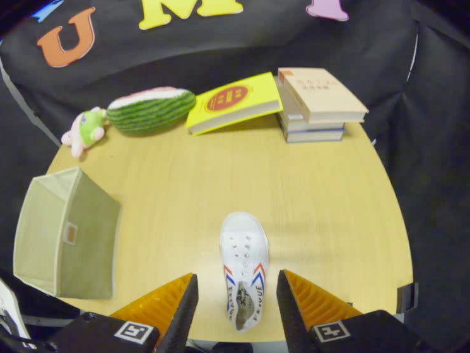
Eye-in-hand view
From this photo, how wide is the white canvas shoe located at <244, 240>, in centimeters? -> 6.9 centimeters
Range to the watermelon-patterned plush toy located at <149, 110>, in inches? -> 19.1 inches
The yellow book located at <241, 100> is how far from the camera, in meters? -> 0.475 meters
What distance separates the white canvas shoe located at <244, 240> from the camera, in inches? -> 13.2 inches
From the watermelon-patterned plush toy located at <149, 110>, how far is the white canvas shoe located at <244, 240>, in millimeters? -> 466 millimeters
